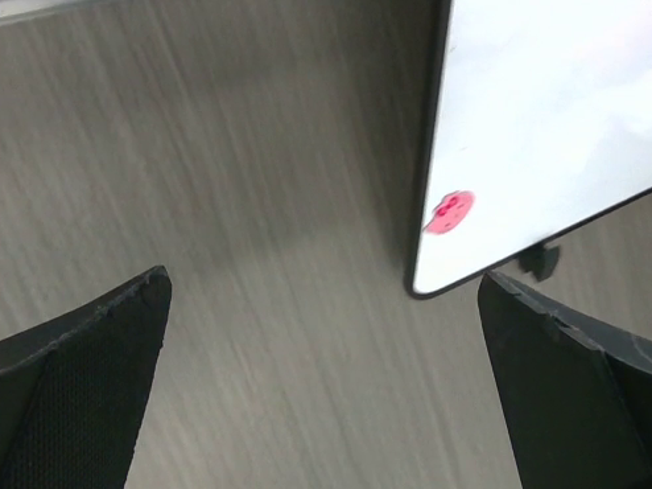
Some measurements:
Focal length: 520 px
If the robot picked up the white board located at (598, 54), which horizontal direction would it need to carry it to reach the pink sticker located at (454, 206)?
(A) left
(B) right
(A)
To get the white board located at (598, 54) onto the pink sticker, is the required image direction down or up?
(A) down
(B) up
(A)
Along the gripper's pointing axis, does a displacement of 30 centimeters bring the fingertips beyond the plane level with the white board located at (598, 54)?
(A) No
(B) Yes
(B)
